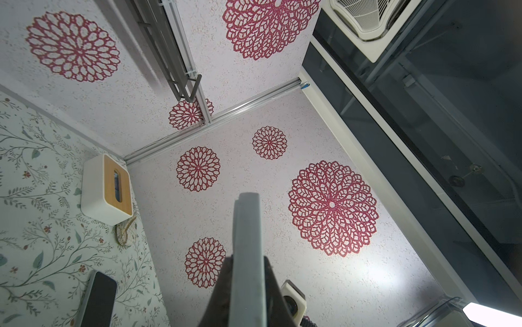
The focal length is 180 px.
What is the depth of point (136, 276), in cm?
56.4
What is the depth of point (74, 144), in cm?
54.8
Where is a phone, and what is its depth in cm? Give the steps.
Position in the image: (95, 314)
Endpoints: (83, 298), (113, 306)
Size in the image = sqrt((113 - 83)^2 + (306 - 298)^2) = 31 px
Physical size ≈ 7.0 cm
Depth = focal length * physical size / size in the image = 180 * 7.0 / 31 = 40.6 cm
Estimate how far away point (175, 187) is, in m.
0.843
